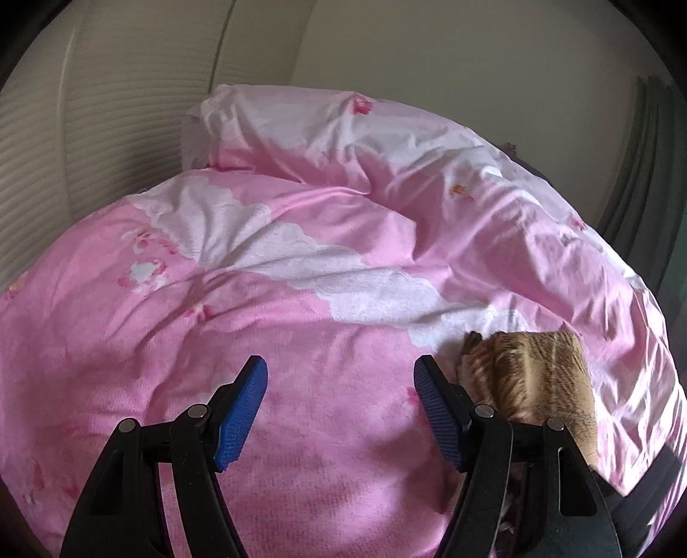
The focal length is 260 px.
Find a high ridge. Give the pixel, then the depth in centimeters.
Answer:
(386, 163), 44.1 centimeters

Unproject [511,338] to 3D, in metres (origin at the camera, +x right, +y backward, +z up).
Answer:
(0.189, -0.244, -0.053)

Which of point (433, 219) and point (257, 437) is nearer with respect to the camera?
point (257, 437)

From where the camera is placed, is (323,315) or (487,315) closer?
(323,315)

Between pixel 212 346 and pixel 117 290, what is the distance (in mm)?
160

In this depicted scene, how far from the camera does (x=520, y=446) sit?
0.190 ft

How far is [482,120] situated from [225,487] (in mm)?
2335

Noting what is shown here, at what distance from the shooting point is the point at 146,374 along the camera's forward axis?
0.195m

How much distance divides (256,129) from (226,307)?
37.9 cm

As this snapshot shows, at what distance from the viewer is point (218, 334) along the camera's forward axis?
0.743 feet

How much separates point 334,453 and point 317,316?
135 millimetres

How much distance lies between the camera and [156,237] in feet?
1.020

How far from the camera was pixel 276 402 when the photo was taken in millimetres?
191

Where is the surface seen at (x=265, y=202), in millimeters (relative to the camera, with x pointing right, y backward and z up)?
(-113, -372, 133)

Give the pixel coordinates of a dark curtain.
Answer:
[653, 179]

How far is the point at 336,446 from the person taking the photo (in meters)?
0.173

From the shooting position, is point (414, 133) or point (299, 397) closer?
point (299, 397)

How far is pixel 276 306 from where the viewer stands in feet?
0.835

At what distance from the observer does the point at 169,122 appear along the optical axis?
0.890m
